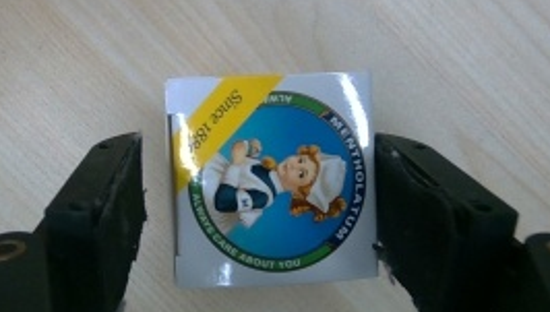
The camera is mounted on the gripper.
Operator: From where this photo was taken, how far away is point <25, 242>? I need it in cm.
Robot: around 6.6 centimeters
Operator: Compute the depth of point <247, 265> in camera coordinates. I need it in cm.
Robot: around 11.5 centimeters
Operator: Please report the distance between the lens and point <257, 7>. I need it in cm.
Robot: around 15.5 centimeters
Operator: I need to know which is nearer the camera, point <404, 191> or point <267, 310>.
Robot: point <404, 191>
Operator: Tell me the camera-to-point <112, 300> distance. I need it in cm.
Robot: around 7.7 centimeters
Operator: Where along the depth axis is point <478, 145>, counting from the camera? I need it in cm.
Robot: around 16.8 centimeters
